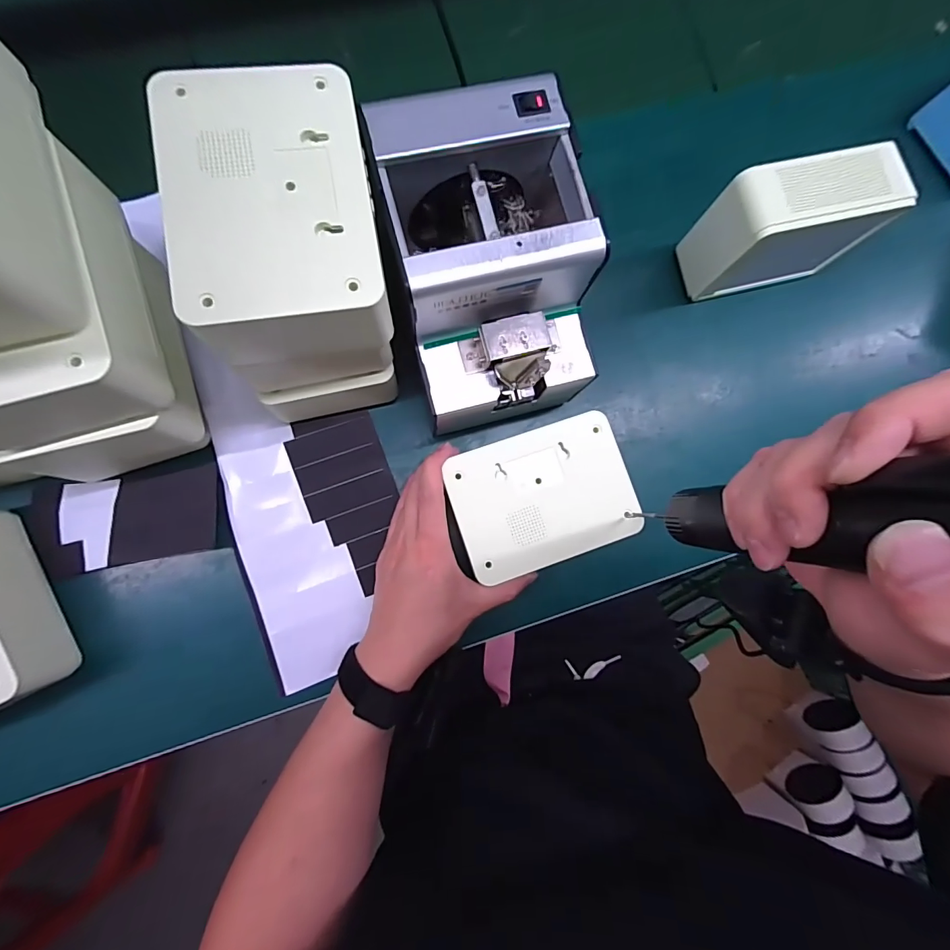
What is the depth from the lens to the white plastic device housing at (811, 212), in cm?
39.1
